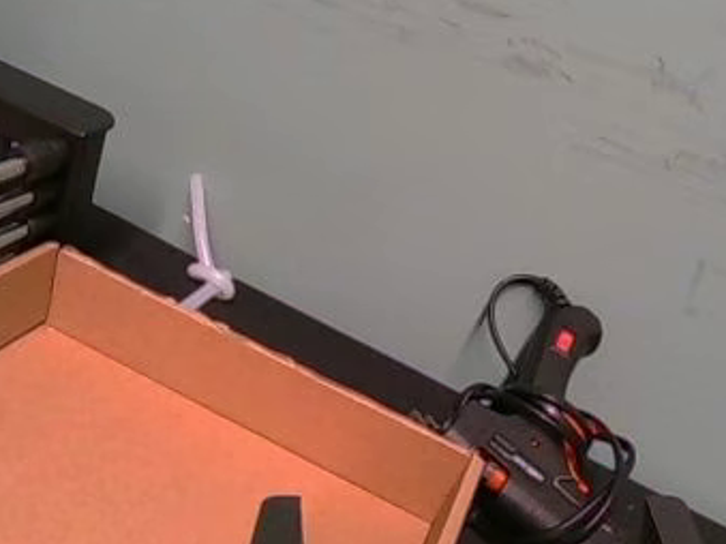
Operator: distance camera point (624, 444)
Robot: 0.36 m
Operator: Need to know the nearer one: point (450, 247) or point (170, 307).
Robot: Point (170, 307)
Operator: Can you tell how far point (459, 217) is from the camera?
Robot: 0.40 m
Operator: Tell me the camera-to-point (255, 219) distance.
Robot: 0.45 m
